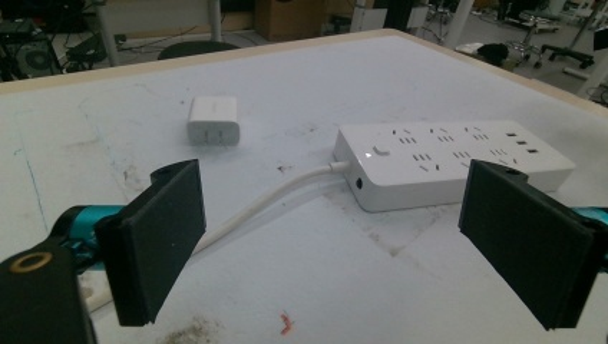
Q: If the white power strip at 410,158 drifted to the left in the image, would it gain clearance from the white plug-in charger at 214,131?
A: no
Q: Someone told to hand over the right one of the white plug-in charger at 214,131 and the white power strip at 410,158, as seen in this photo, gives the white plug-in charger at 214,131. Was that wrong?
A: yes
